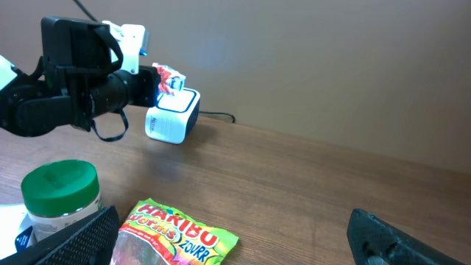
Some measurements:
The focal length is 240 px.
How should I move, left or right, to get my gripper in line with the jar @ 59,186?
Left, that's it.
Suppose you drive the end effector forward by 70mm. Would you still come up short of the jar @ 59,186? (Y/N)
Y
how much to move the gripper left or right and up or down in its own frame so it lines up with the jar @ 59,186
Move the gripper 174mm to the left and 77mm down.
